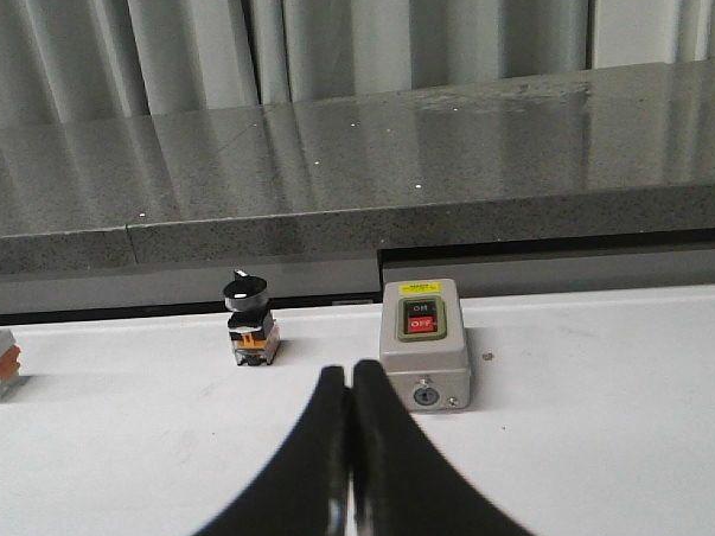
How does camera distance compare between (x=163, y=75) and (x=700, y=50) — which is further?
(x=163, y=75)

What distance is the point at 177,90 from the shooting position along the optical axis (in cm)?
110.4

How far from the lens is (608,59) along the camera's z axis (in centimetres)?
100.7

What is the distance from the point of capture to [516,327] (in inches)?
18.76

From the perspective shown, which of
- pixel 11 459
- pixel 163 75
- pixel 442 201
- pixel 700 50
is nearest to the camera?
pixel 11 459

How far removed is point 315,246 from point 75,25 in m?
0.862

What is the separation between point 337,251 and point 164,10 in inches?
30.30

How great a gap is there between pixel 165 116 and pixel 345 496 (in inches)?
43.18

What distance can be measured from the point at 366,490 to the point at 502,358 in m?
0.377

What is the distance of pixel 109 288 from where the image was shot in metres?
0.560

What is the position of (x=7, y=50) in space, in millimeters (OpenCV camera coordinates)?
(-673, -418, 1108)

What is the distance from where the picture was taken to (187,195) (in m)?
0.595

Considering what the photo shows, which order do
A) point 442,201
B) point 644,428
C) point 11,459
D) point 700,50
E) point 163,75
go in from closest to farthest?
point 644,428, point 11,459, point 442,201, point 700,50, point 163,75

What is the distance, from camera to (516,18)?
1.006 meters

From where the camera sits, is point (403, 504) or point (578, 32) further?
point (578, 32)

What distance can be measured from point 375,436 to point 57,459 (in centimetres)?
38.5

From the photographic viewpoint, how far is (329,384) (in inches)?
4.02

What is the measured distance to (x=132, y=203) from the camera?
58.9 centimetres

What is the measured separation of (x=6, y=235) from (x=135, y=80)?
65.9cm

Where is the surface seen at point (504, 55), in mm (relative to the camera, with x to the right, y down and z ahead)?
(259, -375, 1028)

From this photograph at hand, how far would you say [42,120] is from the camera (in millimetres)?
1174

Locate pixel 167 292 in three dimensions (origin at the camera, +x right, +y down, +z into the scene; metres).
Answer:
(-0.181, 0.023, 0.558)

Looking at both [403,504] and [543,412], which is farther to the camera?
[543,412]
